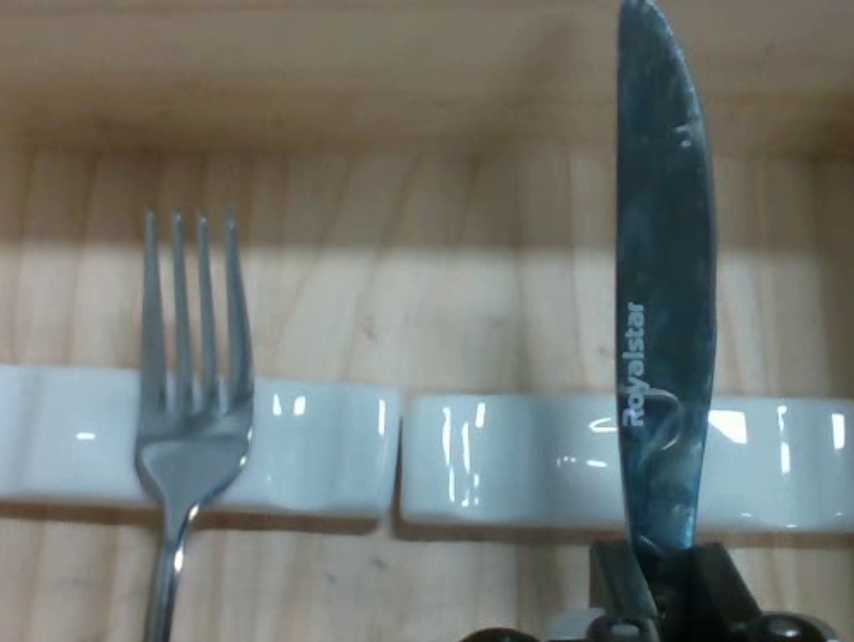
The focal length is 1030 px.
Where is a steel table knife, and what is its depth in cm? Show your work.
Location: (662, 328)
Endpoints: (616, 284), (715, 284)
Apparent size = 715 - 616 = 99 px
Real size ~ 1.7 cm
Distance from the camera = focal length * real size / apparent size = 1030 * 1.7 / 99 = 17.7 cm
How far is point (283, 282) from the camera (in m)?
0.26
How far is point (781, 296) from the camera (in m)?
0.27
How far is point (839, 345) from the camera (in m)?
0.26
